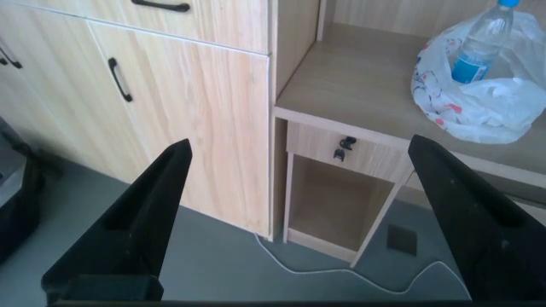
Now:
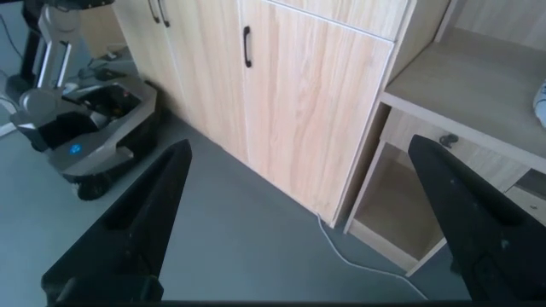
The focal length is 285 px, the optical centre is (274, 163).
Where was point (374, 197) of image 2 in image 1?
[304, 199]
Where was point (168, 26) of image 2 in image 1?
[20, 67]
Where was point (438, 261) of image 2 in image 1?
[375, 246]
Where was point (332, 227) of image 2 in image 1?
[271, 240]
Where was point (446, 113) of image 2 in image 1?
[338, 118]
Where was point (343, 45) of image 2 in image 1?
[219, 65]
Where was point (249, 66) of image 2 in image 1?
[130, 100]
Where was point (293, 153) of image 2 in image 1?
[209, 179]
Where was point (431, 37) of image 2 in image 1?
[312, 37]
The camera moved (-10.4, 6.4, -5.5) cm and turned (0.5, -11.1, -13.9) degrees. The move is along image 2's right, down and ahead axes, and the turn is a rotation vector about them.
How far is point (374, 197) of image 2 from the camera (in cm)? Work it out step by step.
Match in image 1: (304, 199)
Lens distortion: small
With the camera's turn undone = (304, 199) rotated by (-0.5, 11.1, 13.9) degrees = (351, 216)
Shift in x = 351 - 374 = -23 px
Pixels from centre = 351 - 274 = 77 px
Depth = (focal length * move right - pixels from centre * move ahead) / shift = (285 * (-10.4) - 77 * (-5.5)) / (-23) = (-2964 - (-423.5)) / (-23) = -2540.5 / (-23) = 110.5 cm
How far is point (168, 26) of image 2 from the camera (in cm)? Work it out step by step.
Match in image 1: (20, 67)
Lens distortion: small
With the camera's turn undone = (20, 67) rotated by (-0.5, 11.1, 13.9) degrees = (130, 37)
Shift in x = 130 - 168 = -38 px
Pixels from centre = 130 - 274 = -144 px
Depth = (focal length * move right - pixels from centre * move ahead) / shift = (285 * (-10.4) - (-144) * (-5.5)) / (-38) = (-2964 - 792) / (-38) = -3756 / (-38) = 98.8 cm
